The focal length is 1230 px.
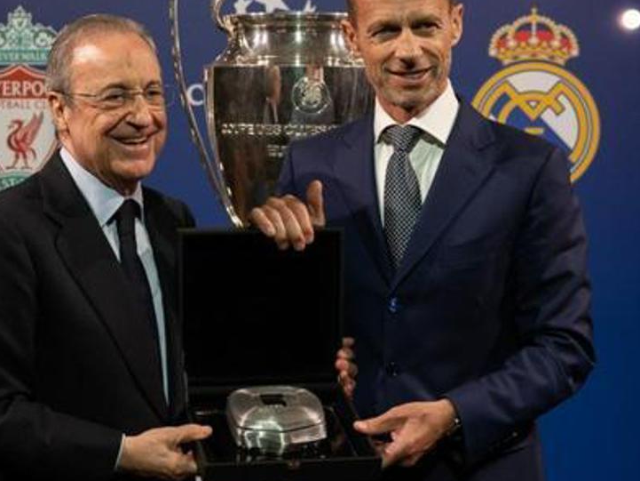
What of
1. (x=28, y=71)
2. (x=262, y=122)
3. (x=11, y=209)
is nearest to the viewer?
(x=11, y=209)

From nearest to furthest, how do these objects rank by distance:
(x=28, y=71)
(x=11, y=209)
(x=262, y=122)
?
(x=11, y=209)
(x=262, y=122)
(x=28, y=71)

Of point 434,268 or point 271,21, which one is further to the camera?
point 271,21

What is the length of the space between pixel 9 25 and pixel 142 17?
314 millimetres

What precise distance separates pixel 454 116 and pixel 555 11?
1281mm

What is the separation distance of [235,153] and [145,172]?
51 cm

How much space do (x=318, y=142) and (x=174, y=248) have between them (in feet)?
0.90

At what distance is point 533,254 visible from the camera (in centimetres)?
172

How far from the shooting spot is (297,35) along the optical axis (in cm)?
226

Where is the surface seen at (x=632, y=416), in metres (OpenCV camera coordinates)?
(0.78, 0.44, 3.09)

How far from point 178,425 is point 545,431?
59.9 inches

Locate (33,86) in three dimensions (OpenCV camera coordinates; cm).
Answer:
(-67, -36, 284)

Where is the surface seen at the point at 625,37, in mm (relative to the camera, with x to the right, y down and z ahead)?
(735, -488, 2980)

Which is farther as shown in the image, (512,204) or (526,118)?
(526,118)

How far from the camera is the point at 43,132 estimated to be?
2.84 metres

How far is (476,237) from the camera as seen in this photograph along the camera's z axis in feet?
5.57

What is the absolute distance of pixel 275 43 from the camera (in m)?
2.27

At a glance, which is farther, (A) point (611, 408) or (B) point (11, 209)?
(A) point (611, 408)

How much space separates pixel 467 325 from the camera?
5.61 feet

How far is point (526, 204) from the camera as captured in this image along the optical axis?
5.65 ft

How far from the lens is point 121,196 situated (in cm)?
181

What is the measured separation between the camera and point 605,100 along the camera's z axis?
2.98m

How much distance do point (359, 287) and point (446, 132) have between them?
0.26 metres
